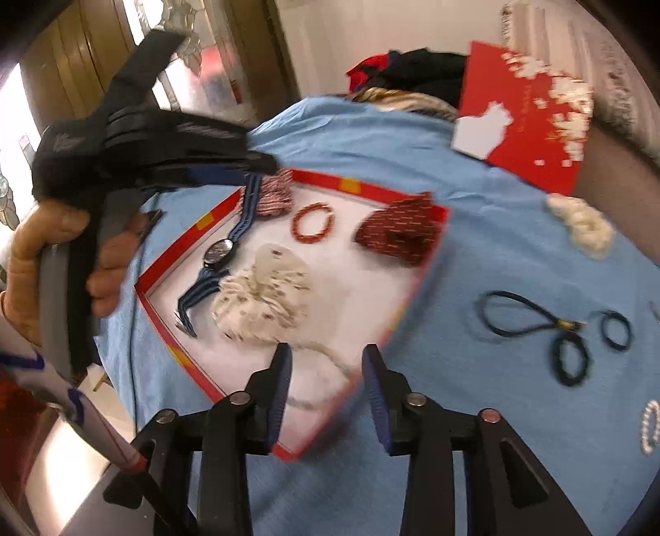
[request] What's the range from the camera to the surface at (386, 246)? (in cm)
[reply] About 20 cm from the camera.
[request] How much distance separates the camera from the surface at (216, 313)? (in cm)
[reply] Looks like 19 cm.
[request] Check whether the camera can see a dark red patterned scrunchie. Answer yes or no.
[reply] Yes.
[request] Tell me how far into the scene the red-rimmed box tray at (373, 192) sits, measured from the camera. (in cm)
It may not be in the frame, in which case answer can't see it.
[reply] 27 cm or so.
